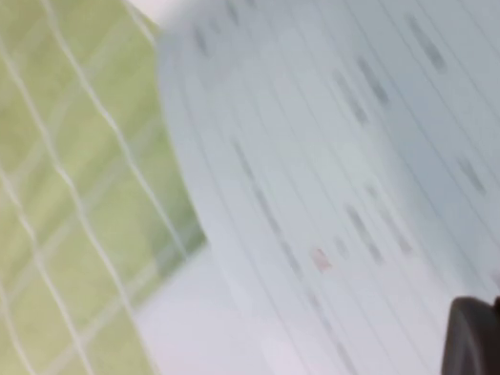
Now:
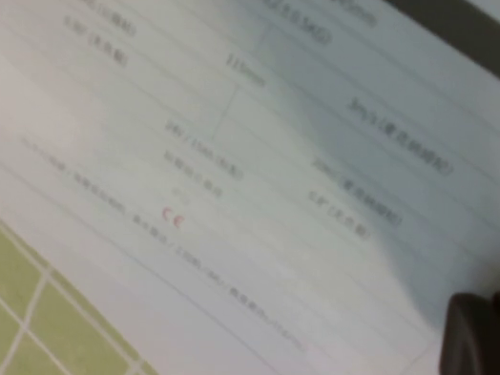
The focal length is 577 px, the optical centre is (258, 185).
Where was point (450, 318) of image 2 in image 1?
on the gripper
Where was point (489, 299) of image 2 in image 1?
on the gripper
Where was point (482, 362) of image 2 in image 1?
on the gripper
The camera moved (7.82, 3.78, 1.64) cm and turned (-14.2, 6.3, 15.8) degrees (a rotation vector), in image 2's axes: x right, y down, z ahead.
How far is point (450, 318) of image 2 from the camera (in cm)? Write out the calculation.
Same point in image 1: it moves with the camera, so can't triangulate
Depth by eye ~ 11.4 cm
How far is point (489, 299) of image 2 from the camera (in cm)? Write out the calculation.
Same point in image 1: it moves with the camera, so can't triangulate
Depth by eye ~ 12.3 cm
